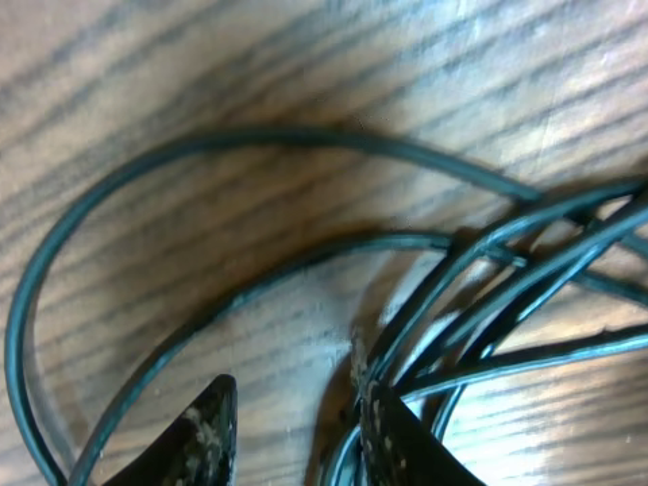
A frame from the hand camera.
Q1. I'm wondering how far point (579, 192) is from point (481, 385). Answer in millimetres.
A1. 53 mm

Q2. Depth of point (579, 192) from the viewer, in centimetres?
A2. 9.7 cm

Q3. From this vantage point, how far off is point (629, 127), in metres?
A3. 0.093 m

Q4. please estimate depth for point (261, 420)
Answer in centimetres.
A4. 11.8 cm

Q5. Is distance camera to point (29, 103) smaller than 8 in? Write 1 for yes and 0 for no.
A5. 1

